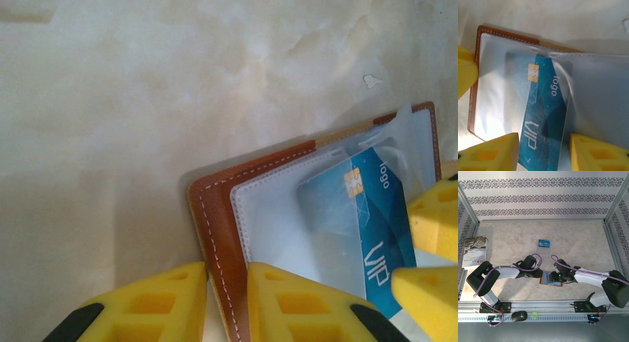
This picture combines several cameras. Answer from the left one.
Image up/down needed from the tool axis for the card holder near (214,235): Up
